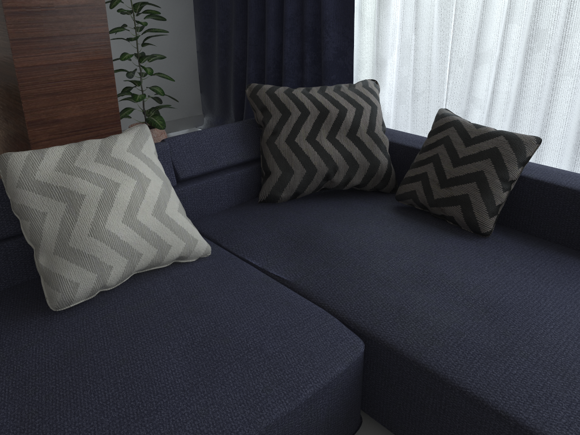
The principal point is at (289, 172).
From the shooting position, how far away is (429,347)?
120cm

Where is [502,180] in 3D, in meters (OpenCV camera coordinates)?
(0.71, 0.03, 1.68)

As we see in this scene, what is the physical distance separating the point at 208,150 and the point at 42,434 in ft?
3.69

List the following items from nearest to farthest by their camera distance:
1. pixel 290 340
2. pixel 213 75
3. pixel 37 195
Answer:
pixel 290 340 → pixel 37 195 → pixel 213 75

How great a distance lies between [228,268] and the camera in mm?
1538

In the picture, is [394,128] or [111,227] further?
[394,128]

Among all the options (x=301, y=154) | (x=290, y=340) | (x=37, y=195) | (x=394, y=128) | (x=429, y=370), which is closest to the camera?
(x=429, y=370)

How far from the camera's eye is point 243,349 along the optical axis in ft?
3.92

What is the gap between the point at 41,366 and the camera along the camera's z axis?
114 centimetres

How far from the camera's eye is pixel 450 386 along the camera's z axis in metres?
1.12

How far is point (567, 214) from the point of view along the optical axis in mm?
1660

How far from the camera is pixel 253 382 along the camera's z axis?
1.11 meters

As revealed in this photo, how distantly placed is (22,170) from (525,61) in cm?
204

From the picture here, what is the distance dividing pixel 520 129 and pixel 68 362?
209 cm

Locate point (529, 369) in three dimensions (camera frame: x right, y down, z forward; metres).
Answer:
(0.54, 0.44, 1.12)

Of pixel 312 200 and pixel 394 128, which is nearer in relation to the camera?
pixel 312 200

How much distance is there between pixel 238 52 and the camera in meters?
3.63

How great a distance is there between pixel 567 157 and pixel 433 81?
0.76 m

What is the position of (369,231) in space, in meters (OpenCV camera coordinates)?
(0.27, 0.20, 1.70)

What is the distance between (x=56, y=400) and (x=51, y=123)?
1661 millimetres

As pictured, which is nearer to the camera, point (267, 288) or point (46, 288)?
point (46, 288)

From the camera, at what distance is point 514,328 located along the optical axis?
48.9 inches

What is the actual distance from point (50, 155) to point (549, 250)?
1568 millimetres
